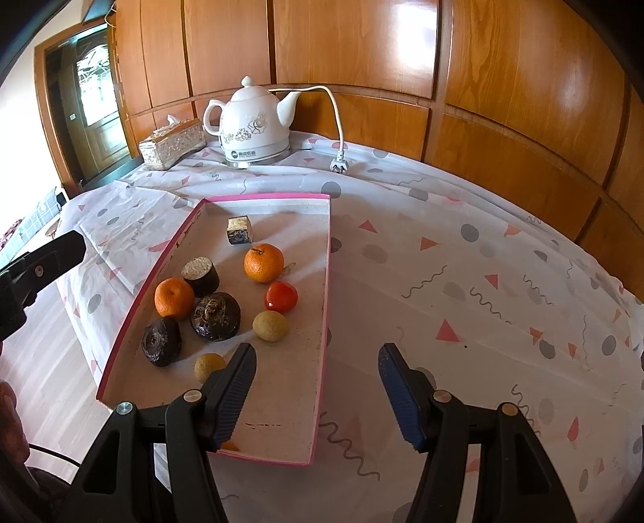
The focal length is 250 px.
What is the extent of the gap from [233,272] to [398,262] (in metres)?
0.186

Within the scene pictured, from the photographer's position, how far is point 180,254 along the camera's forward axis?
0.271 meters

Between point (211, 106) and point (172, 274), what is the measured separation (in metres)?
0.412

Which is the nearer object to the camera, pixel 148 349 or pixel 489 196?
pixel 148 349

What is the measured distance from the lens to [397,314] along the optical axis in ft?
0.751

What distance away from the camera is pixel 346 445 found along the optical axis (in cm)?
15.0

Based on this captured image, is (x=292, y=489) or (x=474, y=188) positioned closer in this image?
(x=292, y=489)

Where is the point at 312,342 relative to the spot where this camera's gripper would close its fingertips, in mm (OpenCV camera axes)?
(-4, 15, 74)

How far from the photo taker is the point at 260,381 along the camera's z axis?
18.0 centimetres

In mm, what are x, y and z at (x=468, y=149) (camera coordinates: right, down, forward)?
(279, -243, 346)

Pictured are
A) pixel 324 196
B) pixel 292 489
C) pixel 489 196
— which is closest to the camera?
pixel 292 489

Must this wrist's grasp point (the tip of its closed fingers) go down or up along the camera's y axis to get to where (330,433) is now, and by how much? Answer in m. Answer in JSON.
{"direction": "down", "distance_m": 0.075}

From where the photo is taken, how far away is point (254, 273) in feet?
0.746

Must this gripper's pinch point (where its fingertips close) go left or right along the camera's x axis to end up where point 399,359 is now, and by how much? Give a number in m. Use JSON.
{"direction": "right", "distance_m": 0.033}

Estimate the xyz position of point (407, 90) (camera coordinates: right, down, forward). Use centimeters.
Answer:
(16.7, -35.0, 33.3)

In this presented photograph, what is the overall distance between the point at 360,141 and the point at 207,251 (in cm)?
39.1

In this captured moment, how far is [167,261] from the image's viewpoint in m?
0.248

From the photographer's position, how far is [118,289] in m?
0.243

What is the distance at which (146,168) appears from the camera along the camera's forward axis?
0.556 metres

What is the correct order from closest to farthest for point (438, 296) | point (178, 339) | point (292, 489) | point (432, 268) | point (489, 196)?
1. point (292, 489)
2. point (178, 339)
3. point (438, 296)
4. point (432, 268)
5. point (489, 196)

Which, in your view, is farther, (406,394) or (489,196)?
(489,196)

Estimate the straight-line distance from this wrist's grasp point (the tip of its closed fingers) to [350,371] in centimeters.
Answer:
7.6

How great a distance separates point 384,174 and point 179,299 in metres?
0.392

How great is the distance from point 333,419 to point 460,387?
0.115m

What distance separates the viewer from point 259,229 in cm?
30.5

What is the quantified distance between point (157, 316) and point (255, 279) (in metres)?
0.114

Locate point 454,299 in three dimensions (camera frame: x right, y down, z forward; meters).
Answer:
(0.151, 0.021, 0.241)
